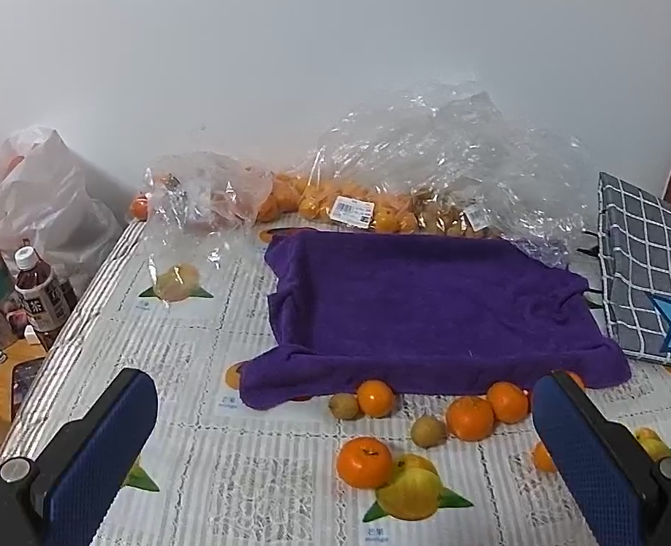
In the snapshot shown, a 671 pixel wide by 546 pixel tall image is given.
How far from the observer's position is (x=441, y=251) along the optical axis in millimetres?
559

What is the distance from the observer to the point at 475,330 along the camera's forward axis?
0.469 metres

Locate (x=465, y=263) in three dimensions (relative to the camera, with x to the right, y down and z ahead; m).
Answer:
(0.167, -0.010, 0.559)

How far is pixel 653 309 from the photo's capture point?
47.5cm

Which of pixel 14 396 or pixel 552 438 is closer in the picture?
pixel 552 438

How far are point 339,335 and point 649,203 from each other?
0.533 meters

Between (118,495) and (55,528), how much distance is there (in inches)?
11.74

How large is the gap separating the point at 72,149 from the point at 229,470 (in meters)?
0.640

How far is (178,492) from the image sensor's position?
0.307m

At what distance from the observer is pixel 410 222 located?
618 millimetres

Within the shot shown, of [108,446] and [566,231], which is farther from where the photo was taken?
[566,231]

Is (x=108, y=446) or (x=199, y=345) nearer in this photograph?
(x=108, y=446)

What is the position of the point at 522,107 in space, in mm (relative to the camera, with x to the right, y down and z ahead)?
(300, -261, 642)

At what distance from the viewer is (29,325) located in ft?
2.020

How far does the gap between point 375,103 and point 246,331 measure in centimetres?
38.4

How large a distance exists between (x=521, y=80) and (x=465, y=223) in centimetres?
25.9

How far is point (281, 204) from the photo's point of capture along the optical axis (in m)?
0.647

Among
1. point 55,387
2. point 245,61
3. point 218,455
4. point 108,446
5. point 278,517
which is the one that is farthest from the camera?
point 245,61

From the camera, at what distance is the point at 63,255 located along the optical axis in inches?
23.97

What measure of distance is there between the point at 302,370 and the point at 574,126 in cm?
60.9

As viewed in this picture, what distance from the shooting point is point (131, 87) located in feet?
2.049

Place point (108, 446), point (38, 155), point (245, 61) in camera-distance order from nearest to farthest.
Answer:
point (108, 446)
point (38, 155)
point (245, 61)

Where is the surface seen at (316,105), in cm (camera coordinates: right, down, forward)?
(-3.0, -25.4, 64.9)
